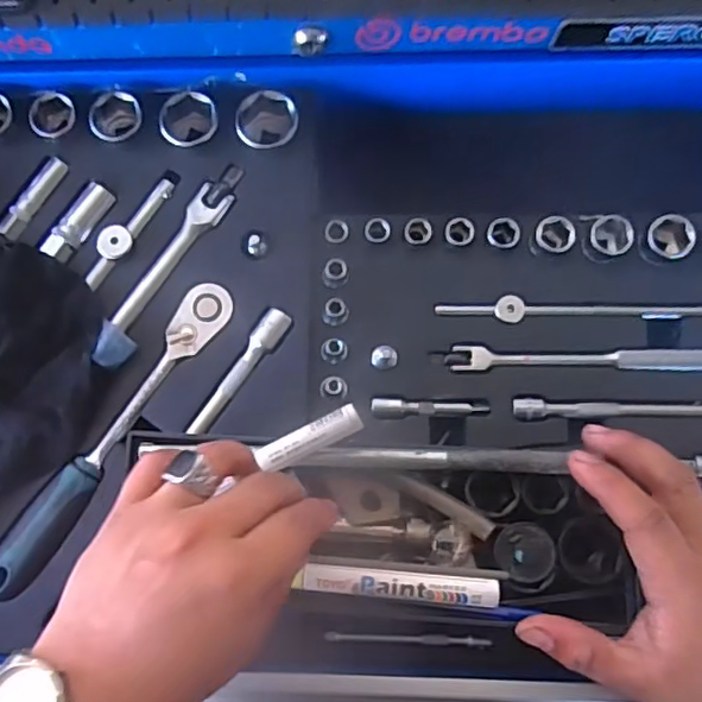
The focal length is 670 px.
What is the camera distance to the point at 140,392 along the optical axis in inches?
16.70

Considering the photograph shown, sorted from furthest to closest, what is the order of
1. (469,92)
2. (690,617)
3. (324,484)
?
(469,92) → (324,484) → (690,617)

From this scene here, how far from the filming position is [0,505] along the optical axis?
0.40 metres

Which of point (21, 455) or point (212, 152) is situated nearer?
point (21, 455)

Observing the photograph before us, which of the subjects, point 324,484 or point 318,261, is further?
point 318,261

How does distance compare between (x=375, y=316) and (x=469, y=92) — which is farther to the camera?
(x=469, y=92)

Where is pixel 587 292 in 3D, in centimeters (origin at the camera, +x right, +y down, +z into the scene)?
(14.6, -3.4, 45.8)

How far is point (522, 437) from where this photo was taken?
432 millimetres

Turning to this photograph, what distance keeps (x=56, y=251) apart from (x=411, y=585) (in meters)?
0.31

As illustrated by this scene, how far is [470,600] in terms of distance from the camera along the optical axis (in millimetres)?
347

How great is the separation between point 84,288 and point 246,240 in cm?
11.1

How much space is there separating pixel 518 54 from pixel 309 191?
0.15m

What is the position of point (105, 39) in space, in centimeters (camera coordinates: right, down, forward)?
(-16.8, -20.6, 46.0)

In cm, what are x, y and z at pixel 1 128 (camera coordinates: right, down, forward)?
(-23.9, -14.9, 45.0)

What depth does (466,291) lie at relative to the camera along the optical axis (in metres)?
0.45

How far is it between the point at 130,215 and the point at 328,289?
0.14 meters

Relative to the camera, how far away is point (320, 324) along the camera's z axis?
0.44 meters

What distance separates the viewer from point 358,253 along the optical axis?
451 mm

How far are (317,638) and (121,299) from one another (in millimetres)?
250

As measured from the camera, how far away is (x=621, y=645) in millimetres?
337

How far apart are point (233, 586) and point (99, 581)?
0.197 ft

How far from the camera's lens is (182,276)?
44.3 cm

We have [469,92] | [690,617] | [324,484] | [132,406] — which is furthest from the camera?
[469,92]
